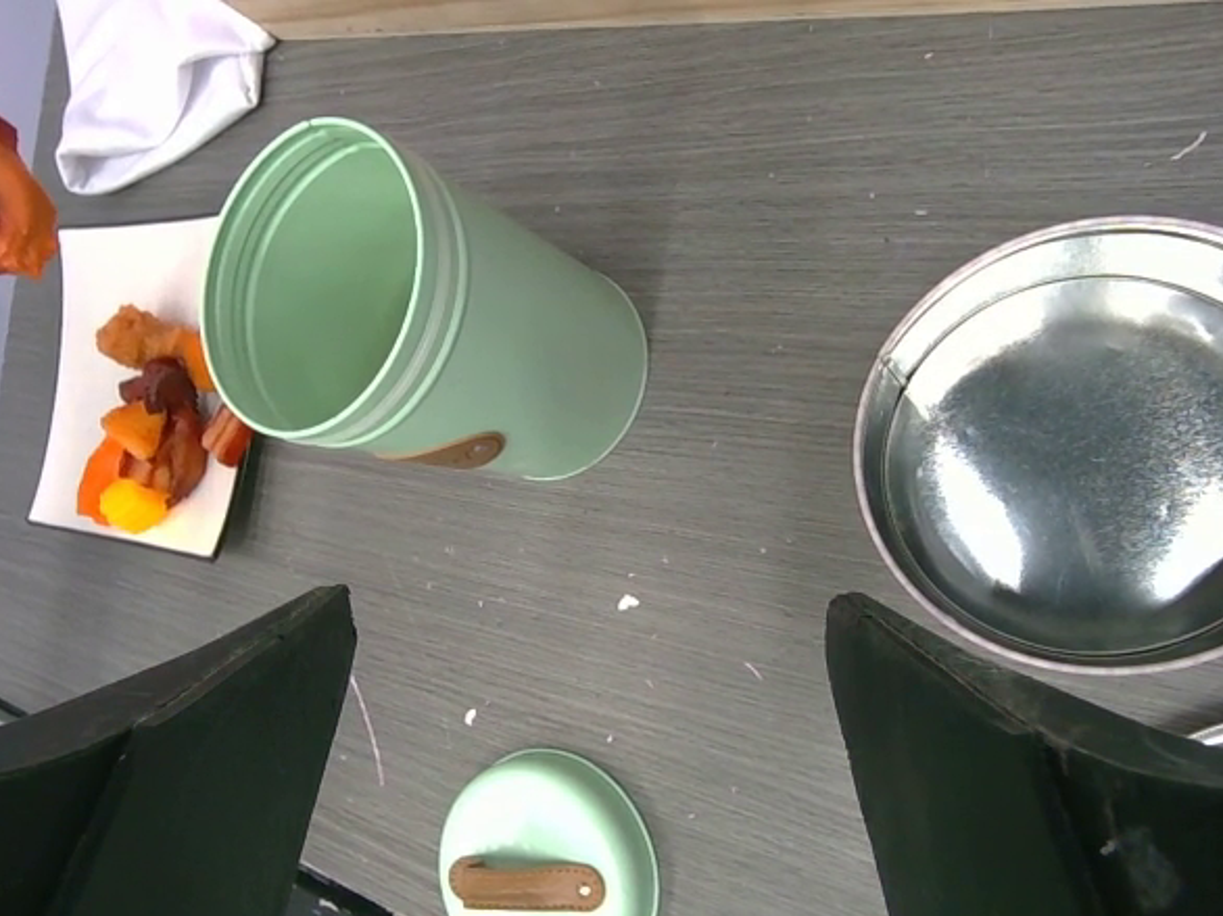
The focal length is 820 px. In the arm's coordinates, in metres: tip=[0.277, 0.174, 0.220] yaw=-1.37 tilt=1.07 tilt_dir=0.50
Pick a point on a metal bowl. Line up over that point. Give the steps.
Metal bowl: pixel (1065, 422)
Where the gripper would land: (840, 608)
Gap right in the picture ≈ 0.084 m
Gap up in the picture ≈ 0.066 m
Picture right, in the arm's axes = (cos(yaw), sin(yaw)) = (cos(-1.37), sin(-1.37)) = (0.199, -0.980)
Picture up, in the arm's axes = (-sin(yaw), cos(yaw)) = (0.980, 0.199)
Move = gap right × picture right + gap up × picture up = 0.084 × (0.199, -0.980) + 0.066 × (0.980, 0.199) = (0.081, -0.069) m
Goal = tip + move = (0.277, 0.174) + (0.081, -0.069) = (0.358, 0.105) m
Length of the move = √(0.081² + (-0.069)²) = 0.106 m
Lined up before the move (within 0.02 m)? 0.106 ≥ 0.02, so no
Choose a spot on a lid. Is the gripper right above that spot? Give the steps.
Lid: pixel (547, 854)
Where the gripper would land: (840, 608)
Gap right in the picture ≈ -0.126 m
Gap up in the picture ≈ -0.107 m
Picture right, in the arm's axes = (cos(yaw), sin(yaw)) = (cos(-1.37), sin(-1.37)) = (0.199, -0.980)
Picture up, in the arm's axes = (-sin(yaw), cos(yaw)) = (0.980, 0.199)
Move = gap right × picture right + gap up × picture up = -0.126 × (0.199, -0.980) + (-0.107) × (0.980, 0.199) = (-0.130, 0.102) m
Goal = tip + move = (0.277, 0.174) + (-0.130, 0.102) = (0.147, 0.276) m
Length of the move = √((-0.130)² + 0.102²) = 0.165 m
Lined up (within 0.02 m)? 0.165 ≥ 0.02, so no
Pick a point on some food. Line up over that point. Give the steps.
Food: pixel (13, 240)
Where the gripper would land: (840, 608)
Gap right in the picture ≈ -0.257 m
Gap up in the picture ≈ 0.137 m
Picture right, in the arm's axes = (cos(yaw), sin(yaw)) = (cos(-1.37), sin(-1.37)) = (0.199, -0.980)
Picture up, in the arm's axes = (-sin(yaw), cos(yaw)) = (0.980, 0.199)
Move = gap right × picture right + gap up × picture up = -0.257 × (0.199, -0.980) + 0.137 × (0.980, 0.199) = (0.083, 0.279) m
Goal = tip + move = (0.277, 0.174) + (0.083, 0.279) = (0.360, 0.453) m
Length of the move = √(0.083² + 0.279²) = 0.291 m
Lined up before the move (within 0.02 m)? 0.291 ≥ 0.02, so no
